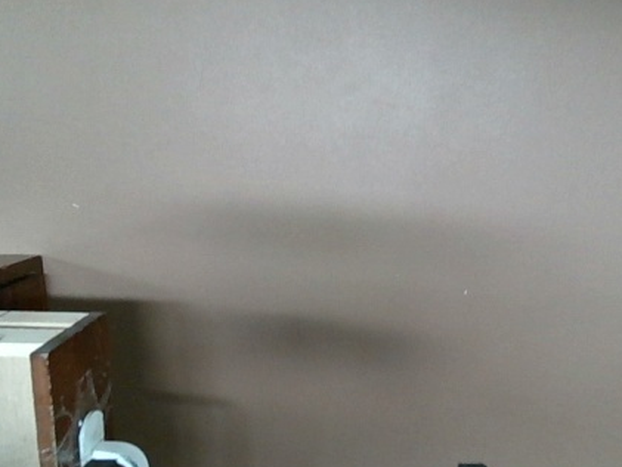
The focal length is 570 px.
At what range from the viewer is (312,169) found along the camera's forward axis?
18.10 inches

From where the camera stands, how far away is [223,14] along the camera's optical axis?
0.446 m

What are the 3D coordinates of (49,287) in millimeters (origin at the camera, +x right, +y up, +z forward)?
(-225, -47, 495)

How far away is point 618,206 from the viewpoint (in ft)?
1.457

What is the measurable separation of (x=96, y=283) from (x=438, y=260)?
0.288 metres

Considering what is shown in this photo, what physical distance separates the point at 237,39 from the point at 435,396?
334 mm

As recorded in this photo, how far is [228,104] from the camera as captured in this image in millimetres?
457

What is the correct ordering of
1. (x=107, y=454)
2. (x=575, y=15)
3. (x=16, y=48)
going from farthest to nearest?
1. (x=16, y=48)
2. (x=575, y=15)
3. (x=107, y=454)

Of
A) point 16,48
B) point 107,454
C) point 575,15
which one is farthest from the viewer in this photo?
point 16,48

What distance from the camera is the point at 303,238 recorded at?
469mm

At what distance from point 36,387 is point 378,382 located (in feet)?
0.908

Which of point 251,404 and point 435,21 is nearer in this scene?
point 435,21

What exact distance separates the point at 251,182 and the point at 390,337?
0.566ft

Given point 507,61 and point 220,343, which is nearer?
point 507,61

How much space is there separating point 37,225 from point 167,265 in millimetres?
115

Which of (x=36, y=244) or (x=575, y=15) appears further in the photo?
(x=36, y=244)

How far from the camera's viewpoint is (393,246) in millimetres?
464

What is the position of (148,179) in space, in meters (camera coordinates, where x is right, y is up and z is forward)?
(-0.132, 0.043, 0.472)

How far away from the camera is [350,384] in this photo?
0.487m

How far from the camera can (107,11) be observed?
1.487 feet

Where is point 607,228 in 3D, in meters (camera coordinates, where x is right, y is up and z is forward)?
(0.236, 0.004, 0.447)

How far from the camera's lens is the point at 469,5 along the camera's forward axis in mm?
430

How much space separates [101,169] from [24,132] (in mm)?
69
